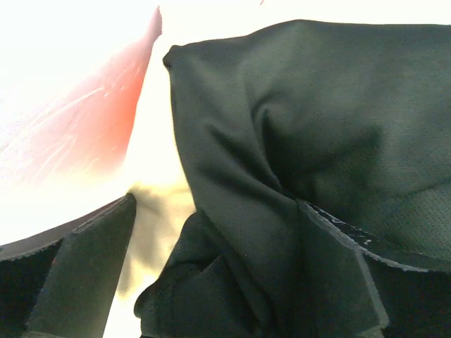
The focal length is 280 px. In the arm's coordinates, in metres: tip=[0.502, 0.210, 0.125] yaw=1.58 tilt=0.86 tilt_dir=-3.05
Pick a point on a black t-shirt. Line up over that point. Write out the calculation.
Black t-shirt: pixel (317, 120)
Going straight down, the gripper lands at: (213, 203)
Gap right in the image ≈ 0.051 m
Gap up in the image ≈ 0.043 m
Image right, in the arm's axes = (cos(yaw), sin(yaw)) = (cos(1.58), sin(1.58)) = (-0.009, 1.000)
Image up, in the arm's axes = (-sin(yaw), cos(yaw)) = (-1.000, -0.009)
Move = gap right * image right + gap up * image up = 0.051 * (-0.009, 1.000) + 0.043 * (-1.000, -0.009) = (-0.043, 0.051) m
Goal = tip + move = (0.502, 0.210) + (-0.043, 0.051) = (0.459, 0.261) m
Length of the move = sqrt((-0.043)^2 + 0.051^2) = 0.067 m
Lined up before the move (within 0.02 m)? 0.067 >= 0.02, so no
